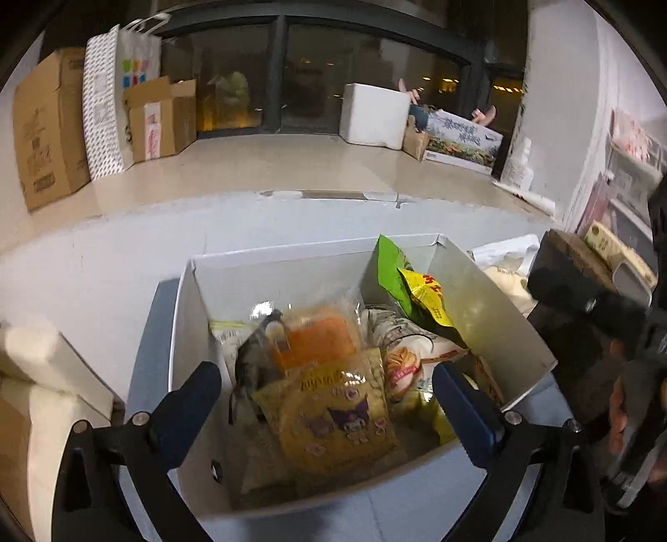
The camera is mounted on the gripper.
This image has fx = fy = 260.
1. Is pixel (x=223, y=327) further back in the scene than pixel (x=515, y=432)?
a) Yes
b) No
a)
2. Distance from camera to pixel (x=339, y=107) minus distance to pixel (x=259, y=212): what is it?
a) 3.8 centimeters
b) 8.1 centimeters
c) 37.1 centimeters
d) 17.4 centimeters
c)
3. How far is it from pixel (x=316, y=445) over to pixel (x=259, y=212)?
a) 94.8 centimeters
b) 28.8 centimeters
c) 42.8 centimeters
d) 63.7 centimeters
b)
